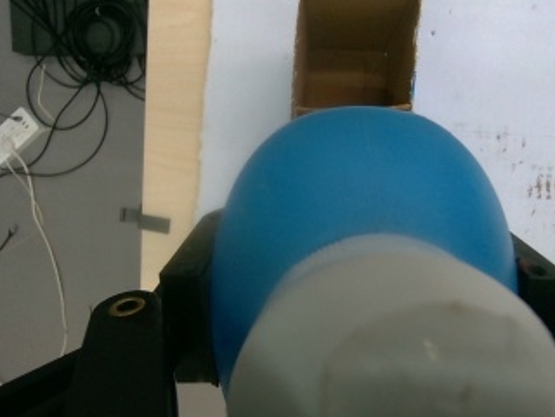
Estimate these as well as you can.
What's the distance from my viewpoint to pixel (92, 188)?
Somewhere near 1.330m.
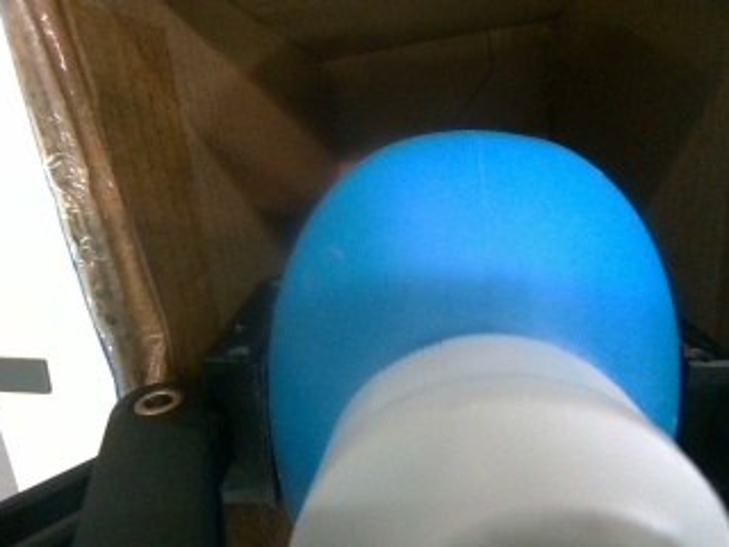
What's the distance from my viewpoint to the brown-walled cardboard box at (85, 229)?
Somewhere near 0.072m.
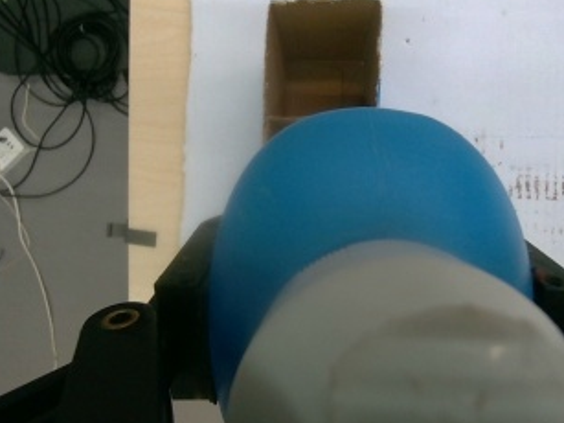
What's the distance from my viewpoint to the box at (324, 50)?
Somewhere near 0.461m.
